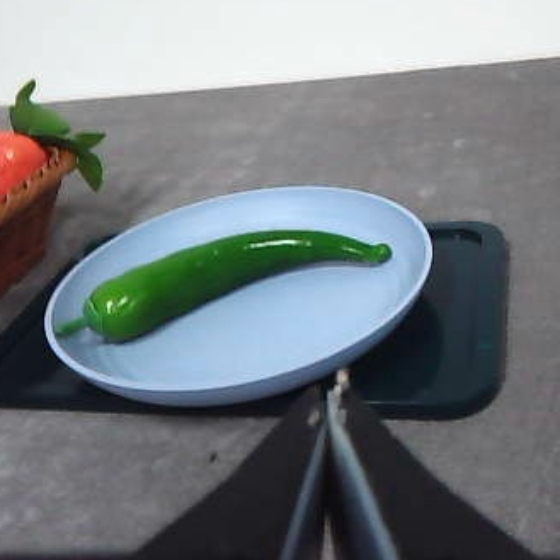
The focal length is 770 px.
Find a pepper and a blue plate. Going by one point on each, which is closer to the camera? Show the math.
Pepper: at (228, 274), depth ~ 41.6 cm
Blue plate: at (283, 349), depth ~ 37.3 cm
Depths: 37.3 < 41.6
Closer: blue plate
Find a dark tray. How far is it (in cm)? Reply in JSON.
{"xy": [460, 331], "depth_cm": 36.8}
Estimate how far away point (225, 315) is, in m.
0.407
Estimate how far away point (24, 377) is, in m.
0.388
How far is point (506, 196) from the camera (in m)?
0.487
